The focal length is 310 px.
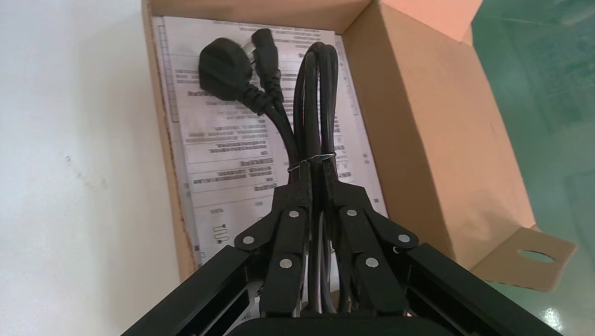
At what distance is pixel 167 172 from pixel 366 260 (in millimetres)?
154

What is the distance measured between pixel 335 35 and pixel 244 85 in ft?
0.48

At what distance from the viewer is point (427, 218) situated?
0.25 m

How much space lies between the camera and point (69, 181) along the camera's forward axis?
17.9 centimetres

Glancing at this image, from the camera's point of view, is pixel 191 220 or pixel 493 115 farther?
pixel 493 115

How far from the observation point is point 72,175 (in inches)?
7.09

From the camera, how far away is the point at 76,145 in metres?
0.18

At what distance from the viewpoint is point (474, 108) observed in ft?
1.03

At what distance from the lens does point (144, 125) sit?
0.680ft

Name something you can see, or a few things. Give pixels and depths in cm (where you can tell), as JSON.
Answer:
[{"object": "open box", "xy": [423, 138], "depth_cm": 25.2}, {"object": "tied black cable", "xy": [309, 103]}, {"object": "printed sheet", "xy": [223, 160], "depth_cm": 22.3}]

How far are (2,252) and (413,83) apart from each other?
295 millimetres

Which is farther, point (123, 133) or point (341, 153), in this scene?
point (341, 153)

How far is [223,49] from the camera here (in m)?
0.21

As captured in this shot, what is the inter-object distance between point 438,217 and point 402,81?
0.12 metres

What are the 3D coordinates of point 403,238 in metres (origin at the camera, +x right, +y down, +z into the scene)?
(0.035, 0.023, 0.102)

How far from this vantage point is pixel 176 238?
0.20 m

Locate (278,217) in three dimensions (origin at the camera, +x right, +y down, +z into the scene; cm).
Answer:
(-0.7, 1.8, 11.3)

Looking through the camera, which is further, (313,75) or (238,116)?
(238,116)
